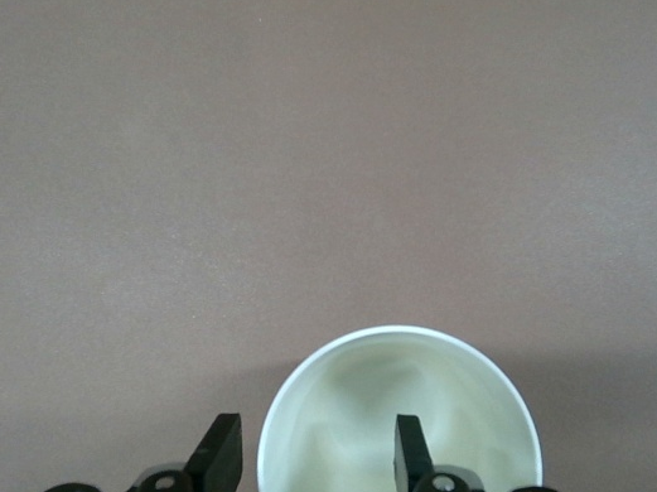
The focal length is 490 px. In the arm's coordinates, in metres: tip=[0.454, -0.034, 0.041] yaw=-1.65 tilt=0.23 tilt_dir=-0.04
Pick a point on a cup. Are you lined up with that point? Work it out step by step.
Cup: at (324, 463)
Where the gripper would land: (322, 437)
Gap right in the image ≈ 0.001 m
Gap up in the image ≈ -0.010 m
Image right, in the arm's axes = (cos(yaw), sin(yaw)) = (cos(-1.65), sin(-1.65)) = (-0.079, -0.997)
Image up, in the arm's axes = (-sin(yaw), cos(yaw)) = (0.997, -0.079)
Move = gap right * image right + gap up * image up = 0.001 * (-0.079, -0.997) + (-0.010) * (0.997, -0.079) = (-0.010, 0.000) m
Goal = tip + move = (0.454, -0.034) + (-0.010, 0.000) = (0.444, -0.034) m
Length of the move = sqrt((-0.010)^2 + 0.000^2) = 0.010 m
Lined up (within 0.02 m)? 0.010 < 0.02, so yes
